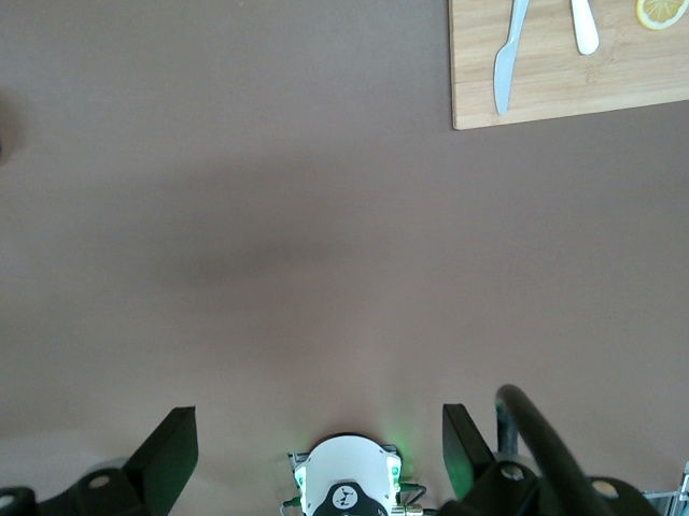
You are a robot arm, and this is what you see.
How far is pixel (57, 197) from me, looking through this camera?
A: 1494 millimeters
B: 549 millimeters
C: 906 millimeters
B
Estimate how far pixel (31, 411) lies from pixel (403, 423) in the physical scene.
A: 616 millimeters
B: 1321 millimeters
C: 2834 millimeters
A
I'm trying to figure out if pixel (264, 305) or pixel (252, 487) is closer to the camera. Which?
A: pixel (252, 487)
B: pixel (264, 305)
B
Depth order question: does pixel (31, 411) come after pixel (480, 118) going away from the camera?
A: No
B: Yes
B
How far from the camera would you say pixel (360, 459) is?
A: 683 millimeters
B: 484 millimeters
A
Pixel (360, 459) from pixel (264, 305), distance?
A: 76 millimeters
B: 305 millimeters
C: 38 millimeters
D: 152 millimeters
B
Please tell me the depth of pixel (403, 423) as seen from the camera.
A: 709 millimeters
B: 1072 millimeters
A
